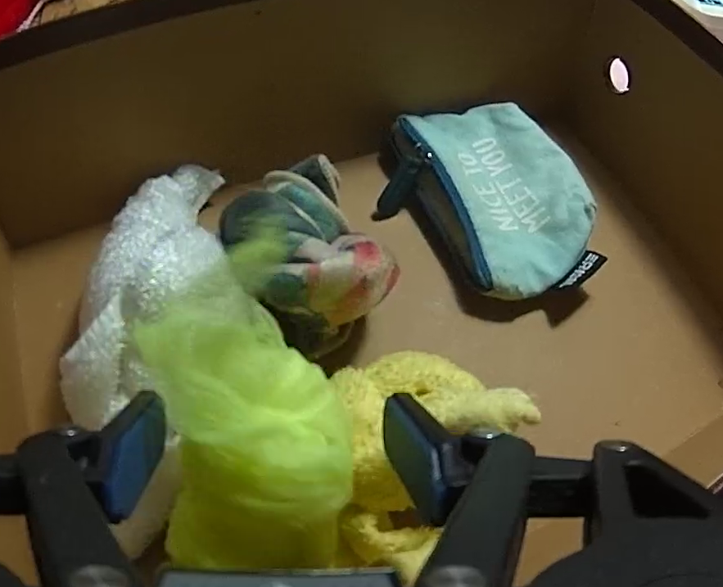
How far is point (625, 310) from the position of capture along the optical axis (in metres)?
0.271

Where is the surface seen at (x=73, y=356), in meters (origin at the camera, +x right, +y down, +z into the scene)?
(-0.090, 0.021, 0.177)

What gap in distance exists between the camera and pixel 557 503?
0.311 feet

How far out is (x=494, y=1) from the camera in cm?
25.9

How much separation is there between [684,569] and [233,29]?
22.8 cm

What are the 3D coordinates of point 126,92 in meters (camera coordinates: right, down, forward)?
(-0.092, -0.080, 0.220)

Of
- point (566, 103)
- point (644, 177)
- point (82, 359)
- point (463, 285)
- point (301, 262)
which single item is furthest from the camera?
point (566, 103)

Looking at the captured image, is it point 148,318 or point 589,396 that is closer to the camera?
point 148,318

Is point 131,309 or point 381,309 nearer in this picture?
point 131,309

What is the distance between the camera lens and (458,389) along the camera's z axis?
7.26 inches

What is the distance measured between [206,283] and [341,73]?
0.417 ft

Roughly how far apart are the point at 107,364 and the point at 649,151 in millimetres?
273

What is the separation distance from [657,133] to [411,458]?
24.3cm

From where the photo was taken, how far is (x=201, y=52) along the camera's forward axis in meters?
0.221

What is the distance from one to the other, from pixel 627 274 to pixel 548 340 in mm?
64

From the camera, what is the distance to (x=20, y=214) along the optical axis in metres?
0.240

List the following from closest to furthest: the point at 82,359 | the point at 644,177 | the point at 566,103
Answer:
the point at 82,359, the point at 644,177, the point at 566,103

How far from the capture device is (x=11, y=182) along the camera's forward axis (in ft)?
0.737

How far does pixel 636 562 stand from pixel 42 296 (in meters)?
0.252

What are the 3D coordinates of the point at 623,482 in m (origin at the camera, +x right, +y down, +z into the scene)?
(0.041, 0.029, 0.086)

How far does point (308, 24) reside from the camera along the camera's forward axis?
0.233 meters

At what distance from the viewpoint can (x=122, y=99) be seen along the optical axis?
0.723ft

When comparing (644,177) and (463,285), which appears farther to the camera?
(644,177)
